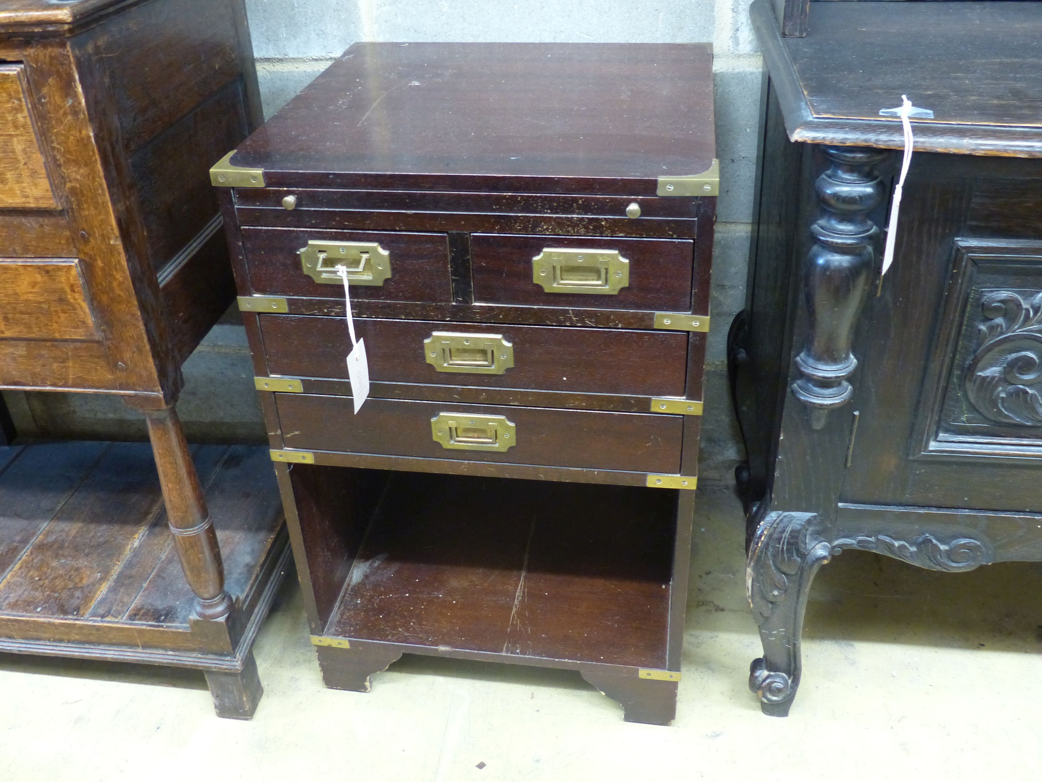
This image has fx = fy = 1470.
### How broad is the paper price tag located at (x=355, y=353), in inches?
Around 0.7 inches, I'd say.

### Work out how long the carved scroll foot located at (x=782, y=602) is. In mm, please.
Somewhere around 207 millimeters.

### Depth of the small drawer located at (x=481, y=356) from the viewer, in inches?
Its depth is about 55.2 inches.

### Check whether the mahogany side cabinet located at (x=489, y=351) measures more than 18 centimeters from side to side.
Yes.

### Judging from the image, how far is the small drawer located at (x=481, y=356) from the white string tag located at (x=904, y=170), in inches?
Straight line: 16.7 inches.

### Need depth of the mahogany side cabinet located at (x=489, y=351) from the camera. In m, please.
I'd say 1.393 meters.

